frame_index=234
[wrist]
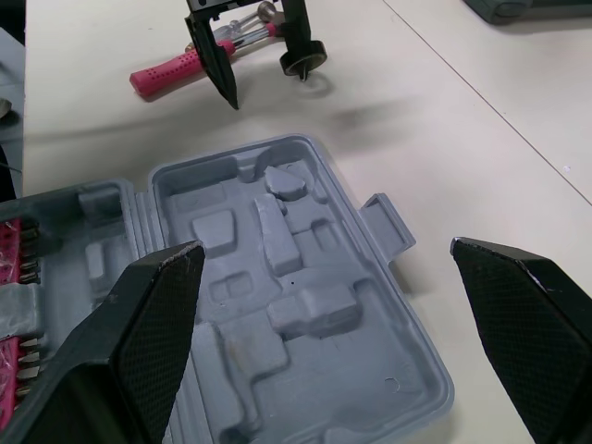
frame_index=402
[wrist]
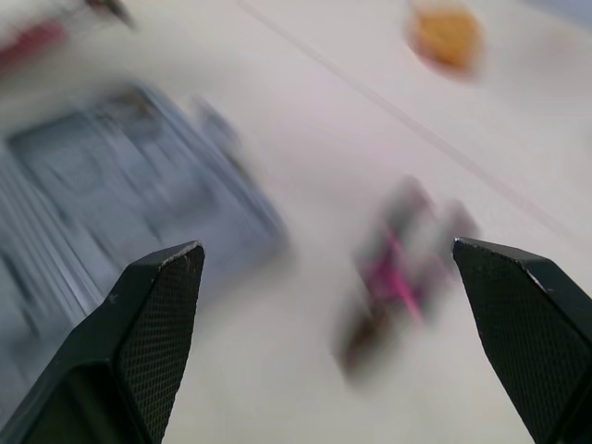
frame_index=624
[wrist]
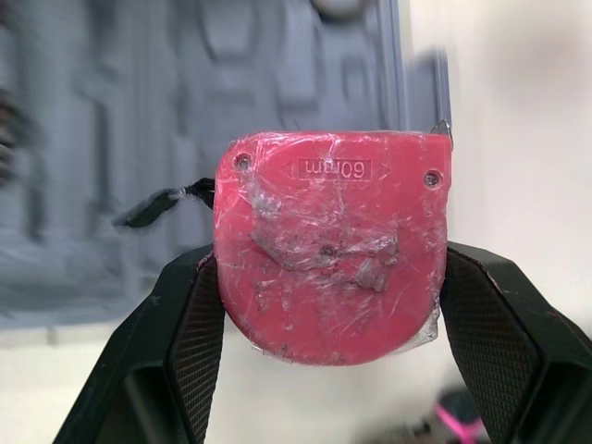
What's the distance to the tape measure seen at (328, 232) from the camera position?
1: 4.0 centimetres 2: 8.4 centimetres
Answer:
2: 8.4 centimetres
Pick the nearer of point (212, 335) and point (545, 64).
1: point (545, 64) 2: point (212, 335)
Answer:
2: point (212, 335)
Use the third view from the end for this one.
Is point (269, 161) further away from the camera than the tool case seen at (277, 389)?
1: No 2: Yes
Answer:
2: Yes
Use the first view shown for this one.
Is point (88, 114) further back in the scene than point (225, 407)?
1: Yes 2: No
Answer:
1: Yes
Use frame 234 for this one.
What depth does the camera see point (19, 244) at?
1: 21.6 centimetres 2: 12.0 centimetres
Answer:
1: 21.6 centimetres
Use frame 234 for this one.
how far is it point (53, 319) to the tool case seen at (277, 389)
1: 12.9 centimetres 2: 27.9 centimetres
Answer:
1: 12.9 centimetres
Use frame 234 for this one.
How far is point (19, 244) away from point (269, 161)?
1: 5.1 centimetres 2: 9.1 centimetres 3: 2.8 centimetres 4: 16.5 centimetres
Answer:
4: 16.5 centimetres
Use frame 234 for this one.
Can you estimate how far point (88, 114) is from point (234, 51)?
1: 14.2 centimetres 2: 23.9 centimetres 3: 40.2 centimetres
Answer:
1: 14.2 centimetres
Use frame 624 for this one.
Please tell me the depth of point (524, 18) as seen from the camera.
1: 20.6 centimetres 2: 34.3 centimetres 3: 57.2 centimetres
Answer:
1: 20.6 centimetres
